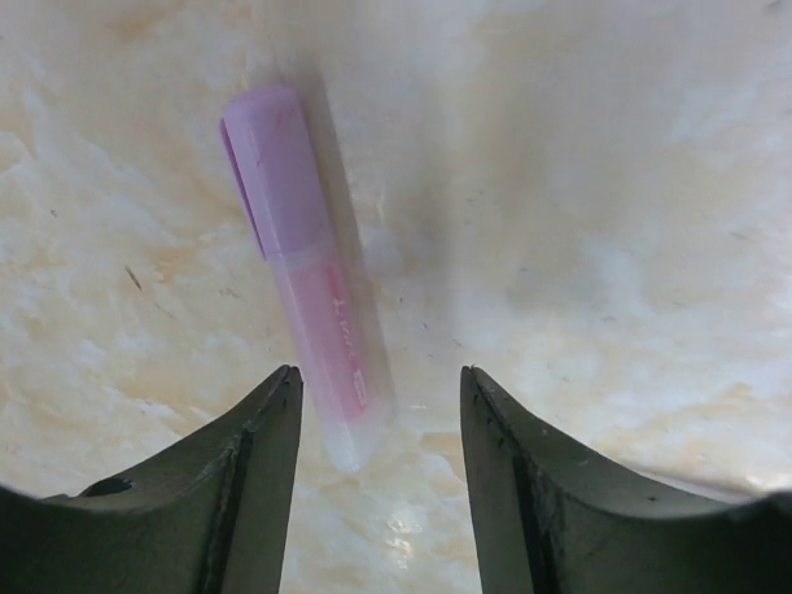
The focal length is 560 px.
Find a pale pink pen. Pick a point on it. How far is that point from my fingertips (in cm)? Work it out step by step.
Where the fingertips would meet: pixel (379, 383), depth: about 14.9 cm
Pale pink pen: pixel (266, 135), depth: about 14.0 cm
Ahead = object depth - fingertip depth = 14.0 - 14.9 = -0.9 cm
Right of the fingertips: about -2.8 cm
Down from the fingertips: about -6.3 cm
Total distance = sqrt(ahead^2 + right^2 + down^2) = sqrt((-0.9)^2 + (-2.8)^2 + (-6.3)^2) = 7.0 cm
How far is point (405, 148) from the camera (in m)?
0.15
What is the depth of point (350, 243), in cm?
16.8
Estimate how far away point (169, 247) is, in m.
0.19
